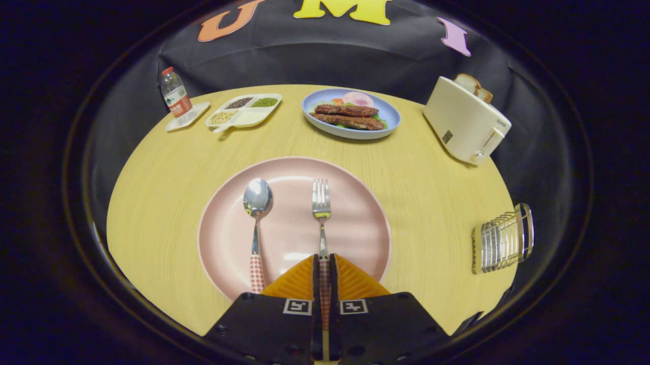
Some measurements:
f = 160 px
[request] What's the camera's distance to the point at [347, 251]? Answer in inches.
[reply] Maybe 6.2 inches.
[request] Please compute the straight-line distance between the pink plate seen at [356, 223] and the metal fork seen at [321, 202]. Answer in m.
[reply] That's roughly 0.048 metres.
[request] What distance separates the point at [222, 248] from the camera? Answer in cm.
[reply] Approximately 14.1 centimetres.
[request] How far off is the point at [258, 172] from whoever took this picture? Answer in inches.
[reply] Its depth is about 7.6 inches.
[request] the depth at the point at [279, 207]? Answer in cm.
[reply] I'd say 18.2 centimetres.
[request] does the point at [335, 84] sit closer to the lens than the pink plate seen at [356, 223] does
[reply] no
